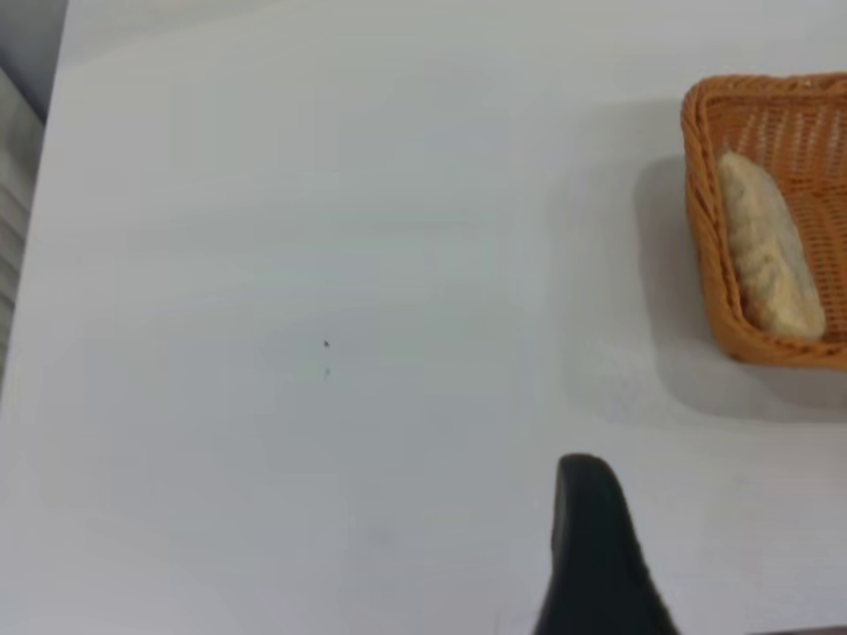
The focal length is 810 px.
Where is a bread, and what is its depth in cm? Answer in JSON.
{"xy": [768, 252], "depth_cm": 48.0}
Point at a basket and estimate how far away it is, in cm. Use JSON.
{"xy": [706, 270], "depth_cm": 48.7}
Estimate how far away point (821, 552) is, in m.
0.13
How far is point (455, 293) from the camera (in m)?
0.56
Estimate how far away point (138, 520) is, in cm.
49.6
